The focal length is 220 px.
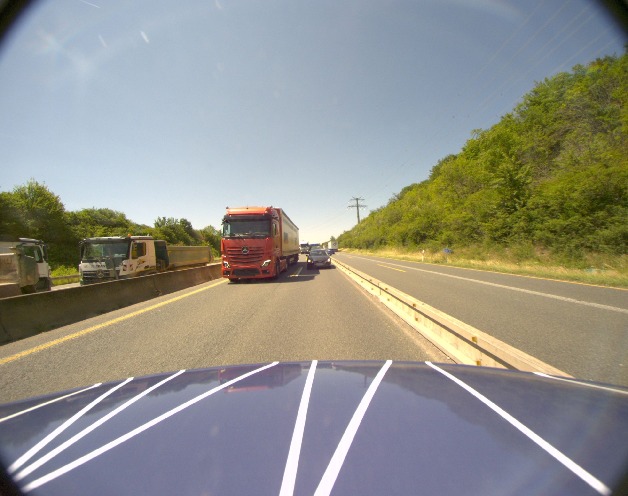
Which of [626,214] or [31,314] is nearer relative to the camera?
[31,314]

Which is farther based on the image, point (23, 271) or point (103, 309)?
point (23, 271)

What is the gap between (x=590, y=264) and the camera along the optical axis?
9.75 m

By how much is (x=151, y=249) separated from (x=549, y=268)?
20.2m

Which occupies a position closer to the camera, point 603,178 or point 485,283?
point 485,283

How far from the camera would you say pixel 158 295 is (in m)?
8.08

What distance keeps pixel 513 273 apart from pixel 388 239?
28.8 m

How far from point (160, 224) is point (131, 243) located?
162 feet

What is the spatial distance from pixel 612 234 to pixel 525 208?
4337 millimetres

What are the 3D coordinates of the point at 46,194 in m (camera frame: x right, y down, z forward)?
(-33.37, -6.95, 27.34)

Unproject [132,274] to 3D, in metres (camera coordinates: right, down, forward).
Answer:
(-8.73, 1.14, 10.53)

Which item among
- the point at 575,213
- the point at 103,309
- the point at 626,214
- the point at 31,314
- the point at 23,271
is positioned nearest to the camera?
the point at 31,314

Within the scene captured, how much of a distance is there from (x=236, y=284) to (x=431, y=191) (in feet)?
123

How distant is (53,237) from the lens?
26.9 meters

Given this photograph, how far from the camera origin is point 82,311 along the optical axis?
18.5 feet

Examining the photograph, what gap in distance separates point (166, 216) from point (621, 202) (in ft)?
218

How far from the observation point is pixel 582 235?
10.6 meters

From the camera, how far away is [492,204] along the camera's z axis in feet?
52.4

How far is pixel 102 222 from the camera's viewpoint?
3749cm

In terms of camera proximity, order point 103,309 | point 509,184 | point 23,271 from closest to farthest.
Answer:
1. point 103,309
2. point 23,271
3. point 509,184

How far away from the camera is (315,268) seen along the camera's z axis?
1589 centimetres

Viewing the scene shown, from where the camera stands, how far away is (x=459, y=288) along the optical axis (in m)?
7.99

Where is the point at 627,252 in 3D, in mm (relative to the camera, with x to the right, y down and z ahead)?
(12827, 68, 9058)
